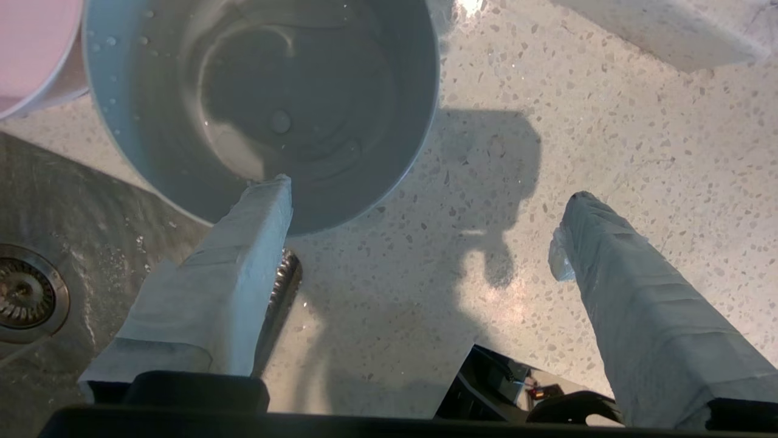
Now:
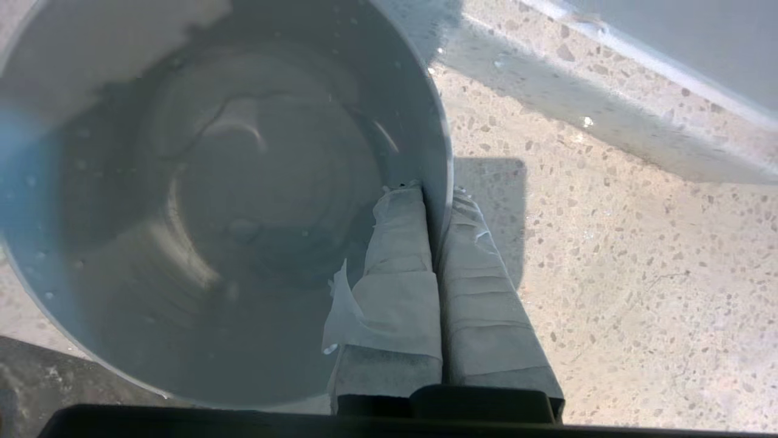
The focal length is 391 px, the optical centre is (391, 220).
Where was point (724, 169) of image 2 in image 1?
[708, 46]
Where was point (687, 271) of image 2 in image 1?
[672, 158]
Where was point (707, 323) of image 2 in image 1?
[687, 208]
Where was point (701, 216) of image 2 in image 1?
[691, 107]
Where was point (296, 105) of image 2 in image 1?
out of view
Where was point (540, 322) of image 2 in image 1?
[534, 193]
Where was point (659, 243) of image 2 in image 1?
[649, 129]
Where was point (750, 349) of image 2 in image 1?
[725, 236]
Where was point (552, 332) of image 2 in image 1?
[544, 203]
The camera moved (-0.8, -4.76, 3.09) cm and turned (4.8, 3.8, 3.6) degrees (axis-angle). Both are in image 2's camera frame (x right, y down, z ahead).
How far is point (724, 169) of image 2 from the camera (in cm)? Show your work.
Match in image 1: (708, 46)
Lens distortion: small
Without the rotation = (708, 46) rotated by (-4.8, -3.8, -3.6) degrees = (648, 74)
Shift in y = 74 - 169 = -95 px
Pixels from centre = 74 - 220 = -146 px
Depth = (focal length * move down - pixels from centre * move ahead) / shift = (391 * (-4.76) - (-146) * 3.09) / (-95) = (-1861.16 - (-451.14)) / (-95) = -1410.02 / (-95) = 14.8 cm
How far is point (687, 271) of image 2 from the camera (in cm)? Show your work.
Match in image 1: (672, 158)
Lens distortion: small
Without the rotation = (672, 158) rotated by (-4.8, -3.8, -3.6) degrees = (628, 177)
Shift in y = 177 - 271 = -94 px
Pixels from centre = 177 - 220 = -43 px
Depth = (focal length * move down - pixels from centre * move ahead) / shift = (391 * (-4.76) - (-43) * 3.09) / (-94) = (-1861.16 - (-132.87)) / (-94) = -1728.29 / (-94) = 18.4 cm
